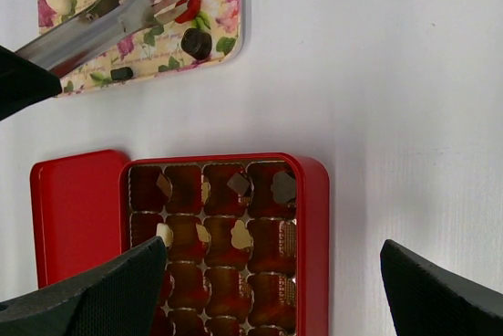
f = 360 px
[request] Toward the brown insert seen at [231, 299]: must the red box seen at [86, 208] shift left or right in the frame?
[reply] right
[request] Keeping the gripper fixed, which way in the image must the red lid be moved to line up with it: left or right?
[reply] right
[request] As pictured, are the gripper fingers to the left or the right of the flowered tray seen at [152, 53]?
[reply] right
